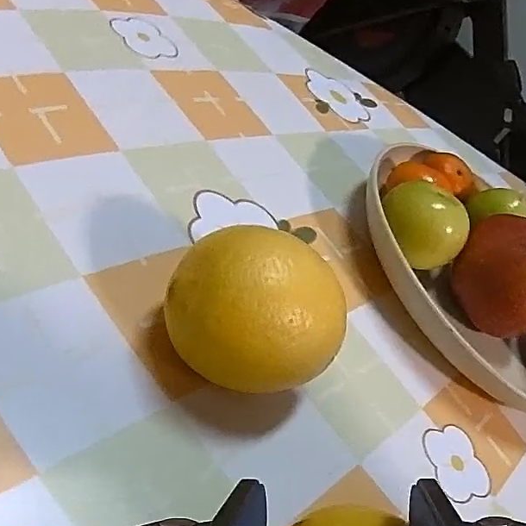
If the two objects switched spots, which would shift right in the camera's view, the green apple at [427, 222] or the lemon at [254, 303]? the lemon
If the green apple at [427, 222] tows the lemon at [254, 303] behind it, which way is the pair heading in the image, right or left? right
